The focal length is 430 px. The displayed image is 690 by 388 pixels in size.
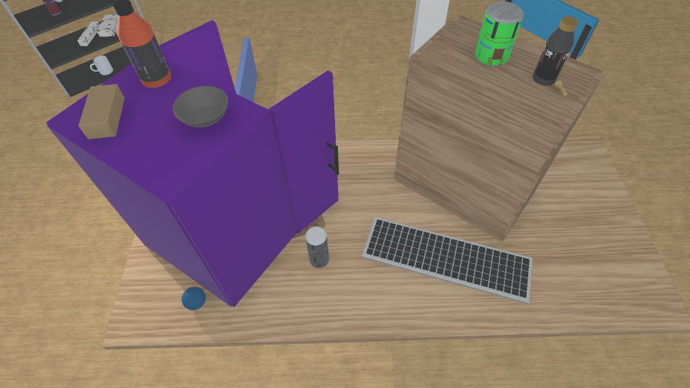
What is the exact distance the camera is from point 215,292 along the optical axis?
1066mm

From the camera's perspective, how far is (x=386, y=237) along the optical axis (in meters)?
1.181

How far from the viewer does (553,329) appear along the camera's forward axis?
41.17 inches

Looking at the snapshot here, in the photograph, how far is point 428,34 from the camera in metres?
2.629

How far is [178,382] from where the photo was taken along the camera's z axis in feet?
5.759

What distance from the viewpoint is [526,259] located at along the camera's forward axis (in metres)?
1.136

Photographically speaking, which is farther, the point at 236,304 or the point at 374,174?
the point at 374,174

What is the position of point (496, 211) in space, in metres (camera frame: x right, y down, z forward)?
(0.390, 0.045, 1.113)

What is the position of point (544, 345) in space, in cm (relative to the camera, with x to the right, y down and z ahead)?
(84.3, 63.8, 182.1)

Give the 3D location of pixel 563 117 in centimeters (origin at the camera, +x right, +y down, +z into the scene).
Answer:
(42.8, -15.0, 84.6)

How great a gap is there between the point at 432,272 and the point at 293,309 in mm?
370

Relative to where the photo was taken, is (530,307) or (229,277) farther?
(530,307)

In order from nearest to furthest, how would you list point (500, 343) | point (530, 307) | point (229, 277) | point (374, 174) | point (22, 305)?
point (229, 277) < point (530, 307) < point (374, 174) < point (500, 343) < point (22, 305)

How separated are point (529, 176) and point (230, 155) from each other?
2.117 feet

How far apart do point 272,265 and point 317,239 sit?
18.7cm

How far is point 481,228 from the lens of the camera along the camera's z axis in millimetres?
1200

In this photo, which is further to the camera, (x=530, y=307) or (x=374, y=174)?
(x=374, y=174)

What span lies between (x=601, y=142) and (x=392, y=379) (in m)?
1.170

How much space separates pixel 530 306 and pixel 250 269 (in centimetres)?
70.3

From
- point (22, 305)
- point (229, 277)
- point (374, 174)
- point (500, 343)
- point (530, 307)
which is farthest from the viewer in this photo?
point (22, 305)

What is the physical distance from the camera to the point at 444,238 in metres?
1.177

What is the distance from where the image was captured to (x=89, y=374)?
5.838 ft

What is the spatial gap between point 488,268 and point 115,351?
1593 mm
